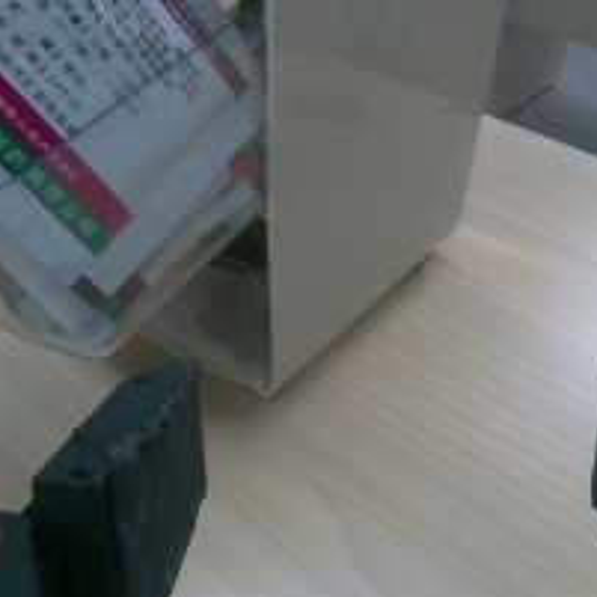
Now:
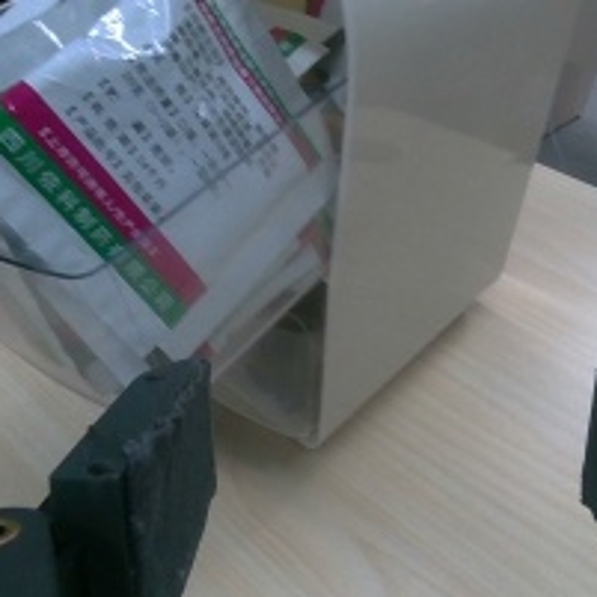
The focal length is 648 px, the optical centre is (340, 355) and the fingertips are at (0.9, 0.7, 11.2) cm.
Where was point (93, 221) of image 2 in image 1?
[5, 142]
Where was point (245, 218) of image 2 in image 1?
[168, 143]
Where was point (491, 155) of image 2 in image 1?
[434, 97]
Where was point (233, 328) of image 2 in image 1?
[165, 261]
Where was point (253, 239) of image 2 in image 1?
[180, 166]
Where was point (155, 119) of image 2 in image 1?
[64, 36]
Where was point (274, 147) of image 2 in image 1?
[195, 70]
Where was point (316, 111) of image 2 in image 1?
[240, 36]
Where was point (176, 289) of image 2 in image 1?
[99, 215]
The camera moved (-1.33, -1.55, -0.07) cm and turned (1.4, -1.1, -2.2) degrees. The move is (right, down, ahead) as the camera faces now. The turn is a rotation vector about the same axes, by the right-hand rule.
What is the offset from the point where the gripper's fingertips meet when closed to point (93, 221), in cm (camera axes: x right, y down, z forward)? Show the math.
Same point in image 1: (5, 142)
Lens distortion: small
Corrected for the turn = (5, 142) rotated by (-1.4, 1.1, 2.2) degrees = (31, 149)
Shift in y = 149 − 221 = -72 px
Pixels from centre = 149 − 355 = -206 px
Depth = (focal length × move down − pixels from centre × move ahead) ÷ shift = (648 × (-1.55) − (-206) × (-0.07)) ÷ (-72) = (-1004.4 − 14.42) ÷ (-72) = -1018.82 ÷ (-72) = 14.2 cm
Right of the camera = (x − centre x) × depth ÷ focal length = (93 − 340) × 14.2 ÷ 648 = -5.4 cm
Down from the camera = (y − centre y) × depth ÷ focal length = (221 − 355) × 14.2 ÷ 648 = -2.9 cm
Offset = (right, down, depth) − fingertips = (-5.4, -2.9, 14.2) − (0.9, 0.7, 11.2) = (-6.3, -3.6, 3.0) cm
Between the fingers? no
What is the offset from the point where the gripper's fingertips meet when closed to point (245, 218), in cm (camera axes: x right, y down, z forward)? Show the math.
Same point in image 1: (168, 143)
Lens distortion: small
Corrected for the turn = (168, 143) rotated by (-1.4, 1.1, 2.2) degrees = (190, 155)
Shift in y = 155 − 218 = -63 px
Pixels from centre = 155 − 355 = -200 px
Depth = (focal length × move down − pixels from centre × move ahead) ÷ shift = (648 × (-1.55) − (-200) × (-0.07)) ÷ (-63) = (-1004.4 − 14) ÷ (-63) = -1018.4 ÷ (-63) = 16.2 cm
Right of the camera = (x − centre x) × depth ÷ focal length = (245 − 340) × 16.2 ÷ 648 = -2.4 cm
Down from the camera = (y − centre y) × depth ÷ focal length = (218 − 355) × 16.2 ÷ 648 = -3.4 cm
Offset = (right, down, depth) − fingertips = (-2.4, -3.4, 16.2) − (0.9, 0.7, 11.2) = (-3.3, -4.1, 5.0) cm
Between the fingers? no
